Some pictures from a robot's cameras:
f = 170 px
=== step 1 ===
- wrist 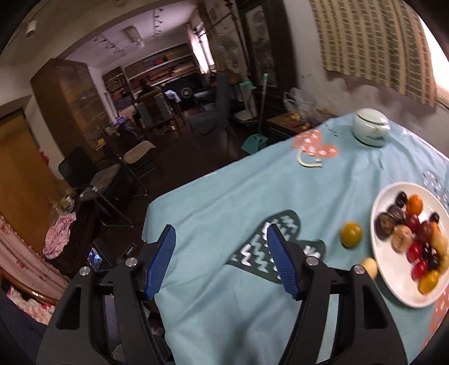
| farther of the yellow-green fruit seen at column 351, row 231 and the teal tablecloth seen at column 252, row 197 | the teal tablecloth |
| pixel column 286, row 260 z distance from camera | 8.0 cm |
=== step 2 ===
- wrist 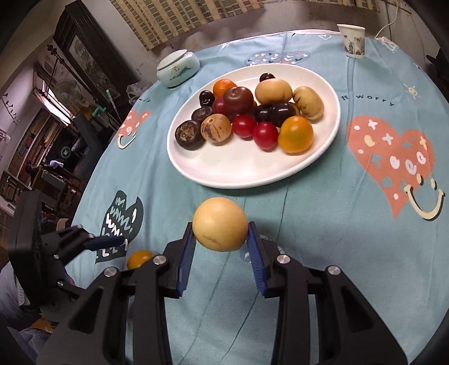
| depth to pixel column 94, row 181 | 37.5 cm |
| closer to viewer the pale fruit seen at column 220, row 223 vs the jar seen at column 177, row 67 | the pale fruit |
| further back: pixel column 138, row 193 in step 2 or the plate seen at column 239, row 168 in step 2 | pixel column 138, row 193 in step 2 |
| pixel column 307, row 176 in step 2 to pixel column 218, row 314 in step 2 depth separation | 3.3 cm |
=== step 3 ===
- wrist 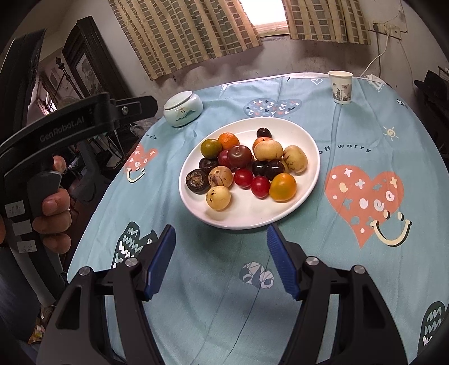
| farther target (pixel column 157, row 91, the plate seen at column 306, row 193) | pixel column 157, row 91 |
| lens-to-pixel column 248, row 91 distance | 53.5 cm |
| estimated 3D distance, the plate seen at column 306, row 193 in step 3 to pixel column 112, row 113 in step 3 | 22.6 cm |
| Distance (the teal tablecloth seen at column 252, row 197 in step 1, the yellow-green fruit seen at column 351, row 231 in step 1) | 20.8 cm |
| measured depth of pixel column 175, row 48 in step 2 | 96.1 cm |
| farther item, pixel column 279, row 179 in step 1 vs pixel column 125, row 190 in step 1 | pixel column 125, row 190 in step 1 |
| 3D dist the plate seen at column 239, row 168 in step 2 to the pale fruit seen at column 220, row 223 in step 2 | 11.7 cm |
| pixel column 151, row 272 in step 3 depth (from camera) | 7.2 cm |
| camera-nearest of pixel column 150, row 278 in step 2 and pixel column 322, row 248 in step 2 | pixel column 150, row 278 in step 2 |
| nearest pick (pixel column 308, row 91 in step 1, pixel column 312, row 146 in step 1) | pixel column 312, row 146 in step 1 |
